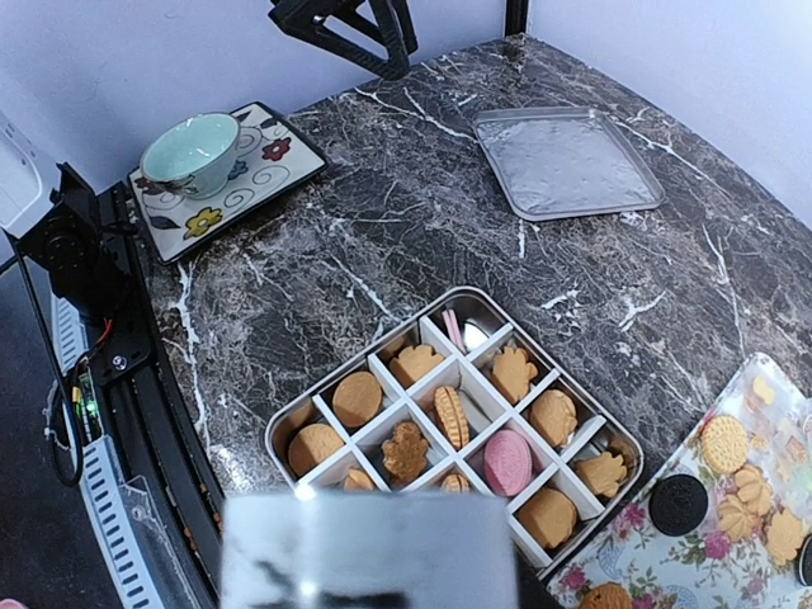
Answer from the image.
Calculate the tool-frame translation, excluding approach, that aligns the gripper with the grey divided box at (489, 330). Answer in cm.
6.7 to the right / 6.2 down
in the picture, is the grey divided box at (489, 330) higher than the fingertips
yes
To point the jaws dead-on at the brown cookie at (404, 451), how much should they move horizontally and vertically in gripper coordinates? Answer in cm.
0.6 to the right / 11.4 down
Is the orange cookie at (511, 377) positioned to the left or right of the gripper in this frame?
right
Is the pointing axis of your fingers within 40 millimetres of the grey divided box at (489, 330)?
no
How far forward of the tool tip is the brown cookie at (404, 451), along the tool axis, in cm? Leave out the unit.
14.2
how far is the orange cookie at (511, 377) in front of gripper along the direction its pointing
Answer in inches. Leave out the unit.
7.1
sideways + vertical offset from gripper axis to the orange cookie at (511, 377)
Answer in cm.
8.1 to the right / 8.4 down
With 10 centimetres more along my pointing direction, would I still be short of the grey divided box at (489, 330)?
yes
